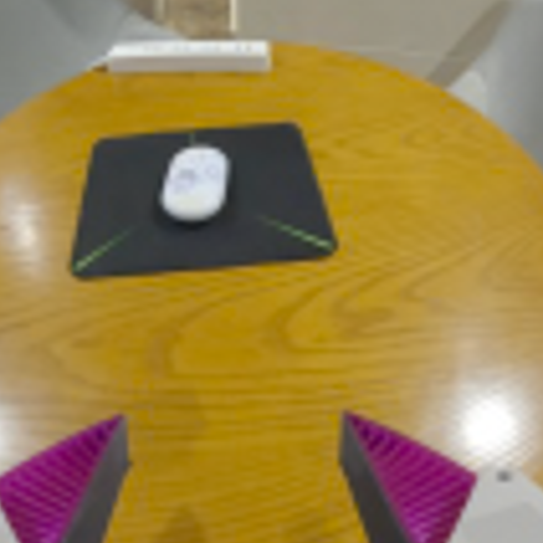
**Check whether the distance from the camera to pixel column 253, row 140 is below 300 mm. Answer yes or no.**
no

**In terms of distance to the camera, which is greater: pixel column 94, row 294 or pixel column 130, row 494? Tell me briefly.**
The farther one is pixel column 94, row 294.

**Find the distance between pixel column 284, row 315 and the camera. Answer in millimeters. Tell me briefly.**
Looks like 373 mm.

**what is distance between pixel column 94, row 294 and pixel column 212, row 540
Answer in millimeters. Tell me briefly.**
228 mm

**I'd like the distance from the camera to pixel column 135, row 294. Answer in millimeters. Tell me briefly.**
The camera is 375 mm from pixel column 135, row 294.

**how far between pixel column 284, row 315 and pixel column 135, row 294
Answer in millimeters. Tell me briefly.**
Just about 128 mm.

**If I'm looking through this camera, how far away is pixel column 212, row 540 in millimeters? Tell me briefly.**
Roughly 265 mm from the viewpoint.

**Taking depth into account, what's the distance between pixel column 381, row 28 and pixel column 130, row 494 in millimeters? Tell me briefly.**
My estimate is 1142 mm.

